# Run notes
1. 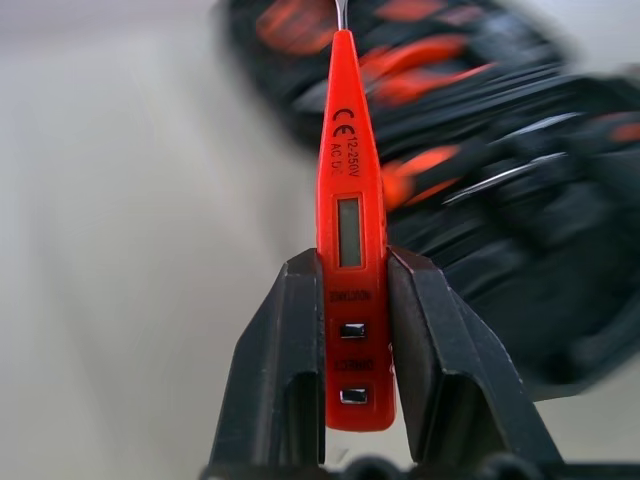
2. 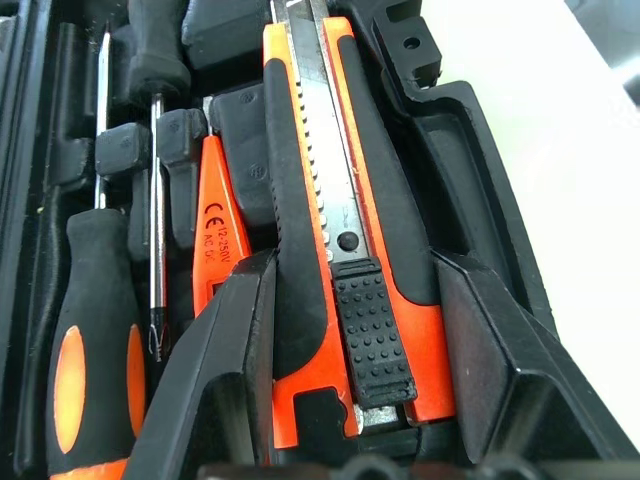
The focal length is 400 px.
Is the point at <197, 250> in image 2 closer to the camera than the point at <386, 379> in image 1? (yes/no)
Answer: No.
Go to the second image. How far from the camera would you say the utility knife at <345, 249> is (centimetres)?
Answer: Around 10.6cm.
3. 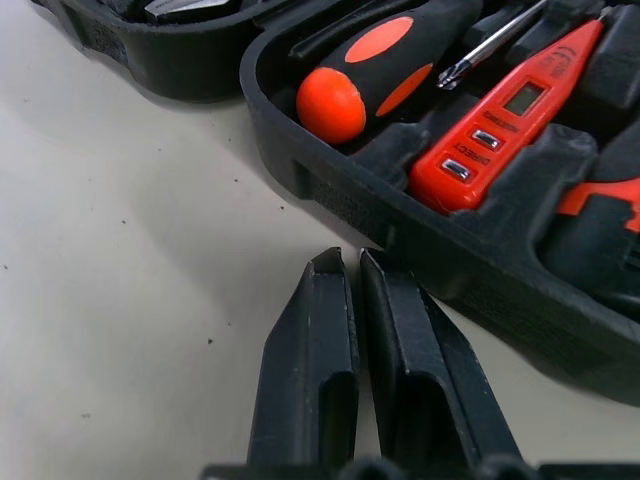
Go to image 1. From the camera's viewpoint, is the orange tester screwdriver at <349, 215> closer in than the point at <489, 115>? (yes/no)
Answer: Yes.
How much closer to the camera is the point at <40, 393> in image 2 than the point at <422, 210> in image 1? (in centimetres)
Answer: 8.6cm.
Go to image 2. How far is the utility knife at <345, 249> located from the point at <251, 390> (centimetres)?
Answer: Around 5.1cm.
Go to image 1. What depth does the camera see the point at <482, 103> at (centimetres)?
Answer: Around 23.7cm.
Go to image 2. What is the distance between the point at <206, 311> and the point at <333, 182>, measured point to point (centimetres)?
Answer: Around 5.6cm.
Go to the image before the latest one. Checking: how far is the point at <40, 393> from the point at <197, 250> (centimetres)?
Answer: Around 6.0cm.
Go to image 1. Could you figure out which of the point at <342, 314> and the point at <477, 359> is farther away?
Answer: The point at <342, 314>.
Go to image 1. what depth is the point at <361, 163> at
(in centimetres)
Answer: Around 9.7cm.
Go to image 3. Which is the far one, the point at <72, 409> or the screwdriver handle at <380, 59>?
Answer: The screwdriver handle at <380, 59>.
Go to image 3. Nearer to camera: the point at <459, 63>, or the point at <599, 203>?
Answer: The point at <599, 203>.
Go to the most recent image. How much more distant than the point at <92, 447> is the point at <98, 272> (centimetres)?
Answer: Around 2.2cm.
